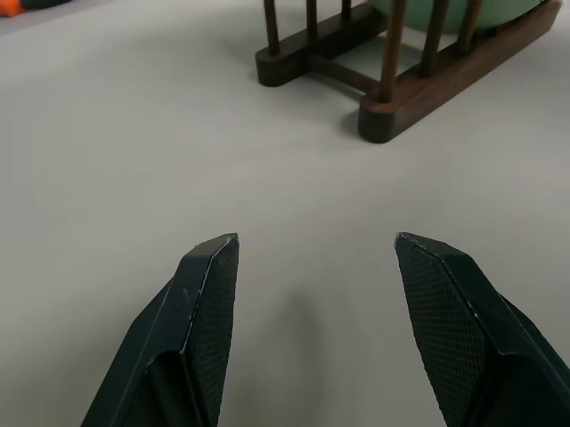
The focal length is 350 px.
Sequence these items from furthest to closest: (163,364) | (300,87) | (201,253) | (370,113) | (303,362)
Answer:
(300,87) > (370,113) > (303,362) > (201,253) > (163,364)

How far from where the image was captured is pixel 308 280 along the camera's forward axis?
5.42 inches

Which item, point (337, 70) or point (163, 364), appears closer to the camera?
point (163, 364)

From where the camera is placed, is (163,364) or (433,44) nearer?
(163,364)

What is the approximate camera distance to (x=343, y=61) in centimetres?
27.1

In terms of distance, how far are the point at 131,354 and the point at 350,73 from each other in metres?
0.217

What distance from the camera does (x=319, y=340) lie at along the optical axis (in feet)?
0.401

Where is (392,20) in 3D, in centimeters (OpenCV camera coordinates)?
(5.1, -9.4, 16.7)

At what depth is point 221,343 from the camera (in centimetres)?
7.7

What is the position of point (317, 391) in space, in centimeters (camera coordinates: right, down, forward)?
(1.0, 5.6, 11.0)

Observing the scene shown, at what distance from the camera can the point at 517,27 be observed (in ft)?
0.816

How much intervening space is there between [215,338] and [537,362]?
59mm

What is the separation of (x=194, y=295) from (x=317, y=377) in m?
0.066

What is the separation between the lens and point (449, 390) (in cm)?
7.2

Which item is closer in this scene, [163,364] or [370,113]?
[163,364]

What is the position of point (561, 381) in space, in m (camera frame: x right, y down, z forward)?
(0.044, 0.027, 0.056)

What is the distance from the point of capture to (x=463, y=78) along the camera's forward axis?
0.228 m

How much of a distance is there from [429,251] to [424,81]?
164 mm

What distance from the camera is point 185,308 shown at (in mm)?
65

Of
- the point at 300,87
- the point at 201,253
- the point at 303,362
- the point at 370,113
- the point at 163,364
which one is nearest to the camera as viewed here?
the point at 163,364

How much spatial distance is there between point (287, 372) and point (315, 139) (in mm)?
138

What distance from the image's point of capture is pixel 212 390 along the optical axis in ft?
0.230

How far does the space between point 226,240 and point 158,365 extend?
0.129 ft
